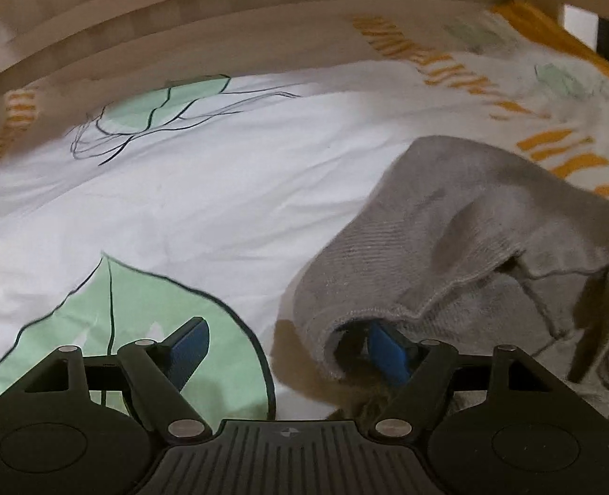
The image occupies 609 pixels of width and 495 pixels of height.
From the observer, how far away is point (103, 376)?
8.2cm

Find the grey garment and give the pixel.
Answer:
(472, 231)

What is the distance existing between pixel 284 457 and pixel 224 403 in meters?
0.118

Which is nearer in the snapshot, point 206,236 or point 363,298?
point 363,298

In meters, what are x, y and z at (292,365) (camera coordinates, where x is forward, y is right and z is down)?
(0.171, -0.006, 0.060)

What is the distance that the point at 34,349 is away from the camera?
189mm

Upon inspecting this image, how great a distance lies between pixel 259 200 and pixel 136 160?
0.152 m

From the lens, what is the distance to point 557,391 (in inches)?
2.50

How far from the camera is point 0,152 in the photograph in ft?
1.534

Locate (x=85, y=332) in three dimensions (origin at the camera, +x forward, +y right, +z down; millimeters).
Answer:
(202, -150, 59)

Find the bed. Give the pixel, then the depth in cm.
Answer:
(198, 193), 28.3 cm

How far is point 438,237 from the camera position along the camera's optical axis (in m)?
0.188

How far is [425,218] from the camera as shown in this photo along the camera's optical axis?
19.8 centimetres

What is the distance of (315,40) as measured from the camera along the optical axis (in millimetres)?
560

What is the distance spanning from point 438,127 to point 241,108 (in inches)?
8.42

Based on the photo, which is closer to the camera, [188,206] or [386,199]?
[386,199]

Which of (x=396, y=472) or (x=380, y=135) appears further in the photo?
(x=380, y=135)

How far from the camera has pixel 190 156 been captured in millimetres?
315

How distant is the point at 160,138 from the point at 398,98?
10.63 inches
